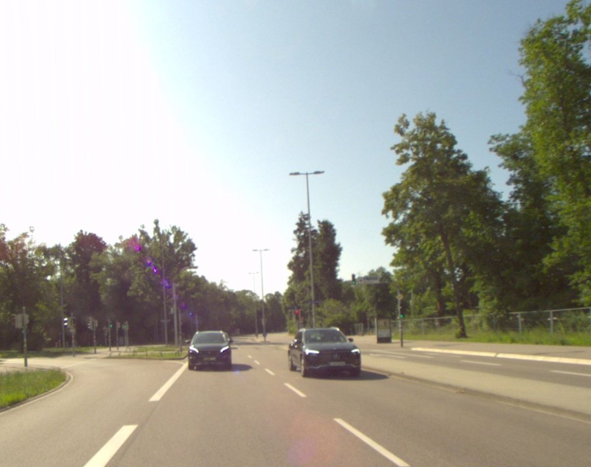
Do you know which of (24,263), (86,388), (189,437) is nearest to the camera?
(189,437)

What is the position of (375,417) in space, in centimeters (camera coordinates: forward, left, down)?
(906, -143, 339)

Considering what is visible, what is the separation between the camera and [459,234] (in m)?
44.3

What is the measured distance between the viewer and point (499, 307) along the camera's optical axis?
46220 mm

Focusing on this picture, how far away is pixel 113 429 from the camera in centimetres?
785

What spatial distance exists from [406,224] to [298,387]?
3703cm

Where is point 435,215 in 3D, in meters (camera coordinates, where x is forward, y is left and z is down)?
(46.10, -11.31, -1.11)

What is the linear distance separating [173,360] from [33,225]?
33.8 metres

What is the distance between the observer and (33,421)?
8.97m

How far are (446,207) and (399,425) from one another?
39130 millimetres

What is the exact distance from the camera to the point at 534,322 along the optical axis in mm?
39521

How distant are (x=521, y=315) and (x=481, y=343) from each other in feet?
14.1

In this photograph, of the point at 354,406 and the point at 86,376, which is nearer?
the point at 354,406

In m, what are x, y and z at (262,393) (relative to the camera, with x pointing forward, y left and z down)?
(12.59, 0.92, 4.19)

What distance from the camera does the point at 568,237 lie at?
40.9 m

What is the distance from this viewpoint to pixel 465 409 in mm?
9917

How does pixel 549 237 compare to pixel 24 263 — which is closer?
pixel 549 237

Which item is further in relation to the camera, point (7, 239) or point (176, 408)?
point (7, 239)

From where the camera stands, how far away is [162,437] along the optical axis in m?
7.15

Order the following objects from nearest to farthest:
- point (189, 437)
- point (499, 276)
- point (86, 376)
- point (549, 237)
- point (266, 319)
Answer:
point (189, 437), point (86, 376), point (549, 237), point (499, 276), point (266, 319)

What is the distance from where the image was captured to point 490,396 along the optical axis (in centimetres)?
1102

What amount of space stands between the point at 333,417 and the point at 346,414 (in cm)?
35

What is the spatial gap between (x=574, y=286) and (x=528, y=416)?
3495 cm
